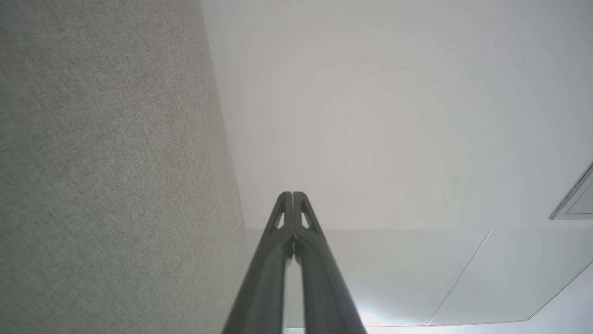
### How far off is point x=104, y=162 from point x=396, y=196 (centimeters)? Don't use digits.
fifty-five centimetres

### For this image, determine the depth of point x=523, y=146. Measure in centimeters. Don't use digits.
forty-seven centimetres

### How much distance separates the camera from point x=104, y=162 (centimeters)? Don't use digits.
fifteen centimetres

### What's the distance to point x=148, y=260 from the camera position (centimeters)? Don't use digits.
nineteen centimetres

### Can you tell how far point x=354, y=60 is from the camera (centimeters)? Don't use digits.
forty centimetres

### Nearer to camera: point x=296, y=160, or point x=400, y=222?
point x=296, y=160

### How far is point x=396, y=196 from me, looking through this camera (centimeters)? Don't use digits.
fifty-five centimetres

